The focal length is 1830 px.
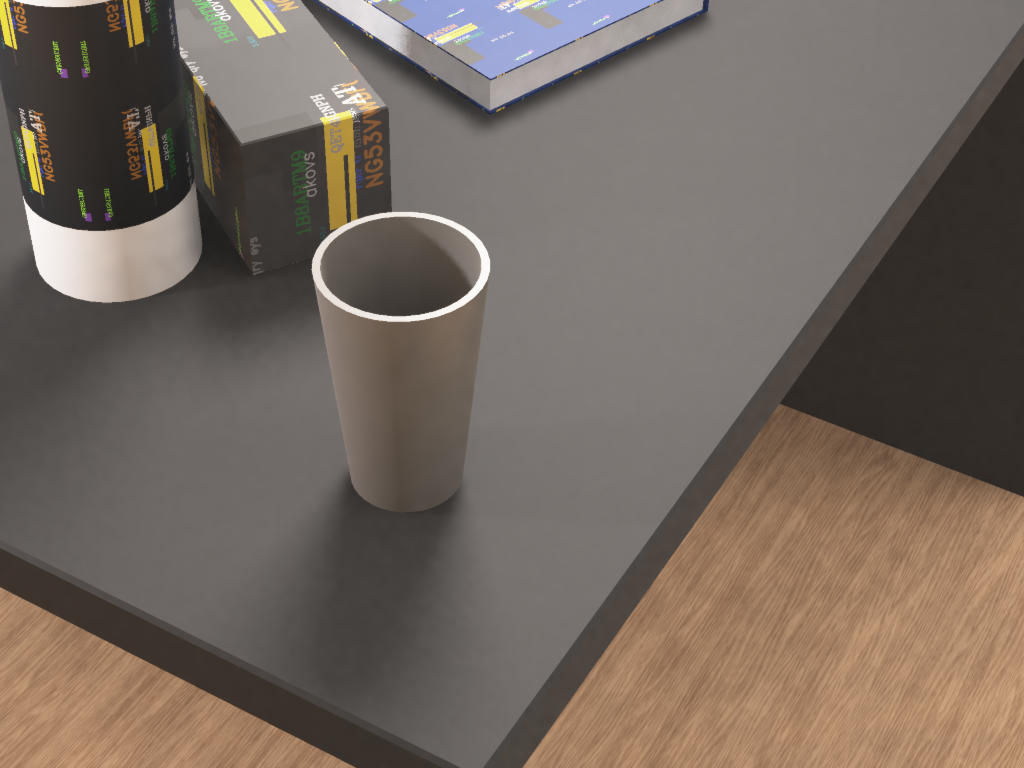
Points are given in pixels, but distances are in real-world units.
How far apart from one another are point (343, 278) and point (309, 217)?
0.141 metres

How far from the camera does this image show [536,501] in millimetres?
732

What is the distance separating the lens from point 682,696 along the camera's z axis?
171.5 centimetres

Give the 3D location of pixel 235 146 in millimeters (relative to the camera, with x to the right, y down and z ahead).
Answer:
(-120, -103, 797)

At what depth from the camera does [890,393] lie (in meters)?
1.931

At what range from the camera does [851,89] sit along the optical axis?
37.91 inches

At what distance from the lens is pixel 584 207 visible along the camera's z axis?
2.889ft

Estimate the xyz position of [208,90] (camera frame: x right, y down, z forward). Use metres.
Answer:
(-0.136, -0.131, 0.819)

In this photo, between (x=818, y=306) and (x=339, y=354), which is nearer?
(x=339, y=354)

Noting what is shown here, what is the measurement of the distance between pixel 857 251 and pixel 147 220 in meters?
0.327

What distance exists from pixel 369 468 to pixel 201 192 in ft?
0.751

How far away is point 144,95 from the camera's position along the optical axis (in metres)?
0.761

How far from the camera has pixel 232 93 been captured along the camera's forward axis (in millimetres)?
818

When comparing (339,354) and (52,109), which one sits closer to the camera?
(339,354)

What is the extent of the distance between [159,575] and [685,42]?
0.455m

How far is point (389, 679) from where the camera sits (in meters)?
0.664

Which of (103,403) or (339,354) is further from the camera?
(103,403)
